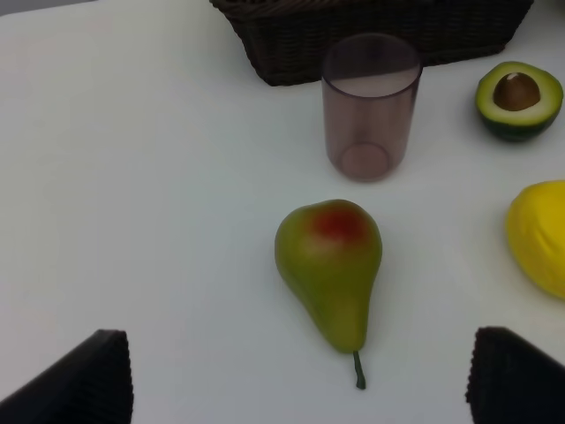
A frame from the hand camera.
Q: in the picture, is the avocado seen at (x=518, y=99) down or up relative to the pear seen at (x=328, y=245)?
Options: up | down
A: up
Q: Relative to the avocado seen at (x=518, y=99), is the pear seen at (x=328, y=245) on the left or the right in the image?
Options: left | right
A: left
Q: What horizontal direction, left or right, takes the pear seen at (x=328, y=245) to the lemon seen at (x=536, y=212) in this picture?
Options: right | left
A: right
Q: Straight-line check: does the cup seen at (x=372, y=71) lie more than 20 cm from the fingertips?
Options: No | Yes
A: Yes
